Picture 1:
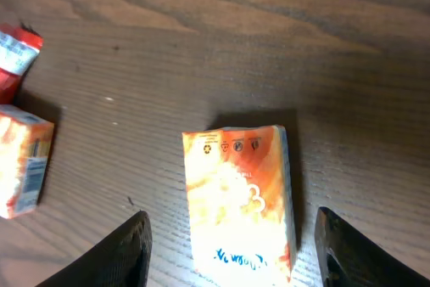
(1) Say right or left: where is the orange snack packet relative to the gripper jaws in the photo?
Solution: left
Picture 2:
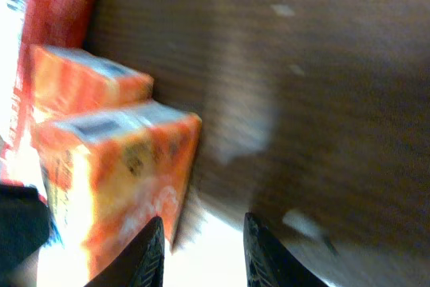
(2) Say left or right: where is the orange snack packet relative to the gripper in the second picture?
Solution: left
